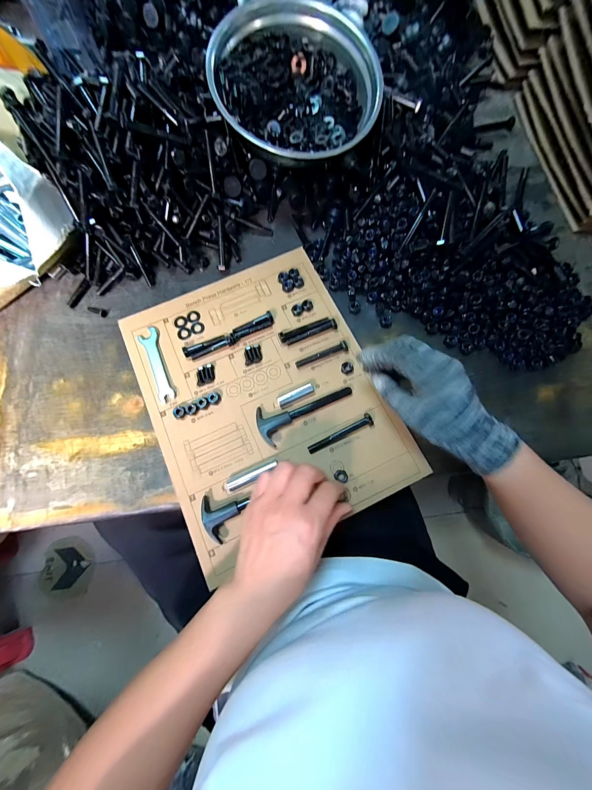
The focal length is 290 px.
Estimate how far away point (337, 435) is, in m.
0.362
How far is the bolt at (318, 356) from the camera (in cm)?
39.5
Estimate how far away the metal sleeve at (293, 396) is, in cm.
38.3
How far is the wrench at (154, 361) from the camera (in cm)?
40.6
